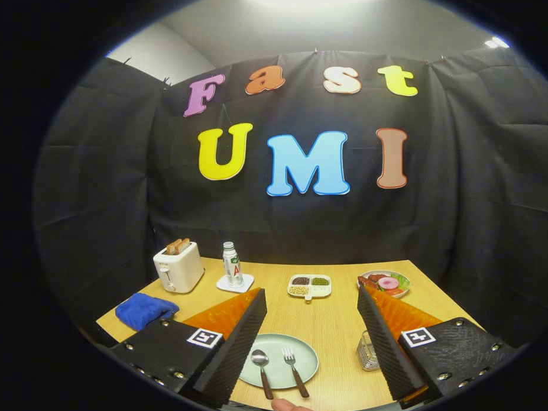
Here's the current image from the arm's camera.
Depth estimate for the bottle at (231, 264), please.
67.3 centimetres

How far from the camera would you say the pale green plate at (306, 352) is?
31.4 centimetres

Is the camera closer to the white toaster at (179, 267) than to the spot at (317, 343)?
no

